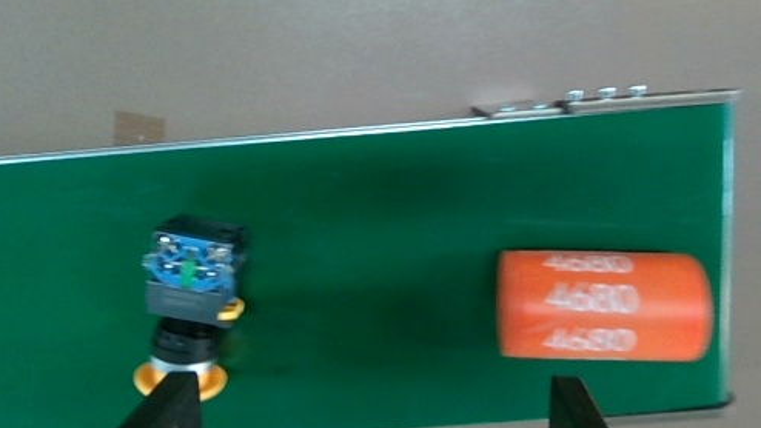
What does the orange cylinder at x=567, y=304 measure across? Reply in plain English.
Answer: The orange cylinder at x=567, y=304 measures 47 mm across.
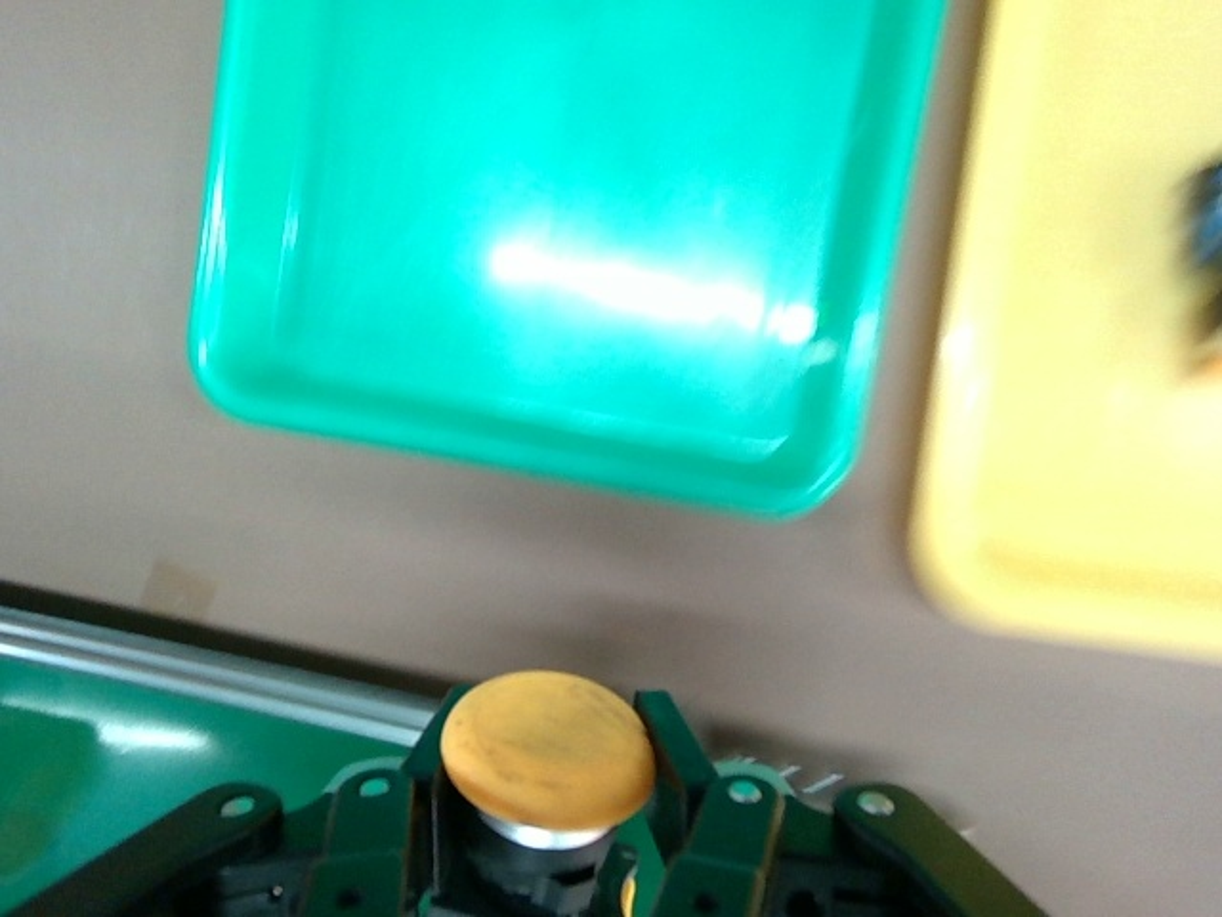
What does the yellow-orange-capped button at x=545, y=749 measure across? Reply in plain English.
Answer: The yellow-orange-capped button at x=545, y=749 measures 36 mm across.
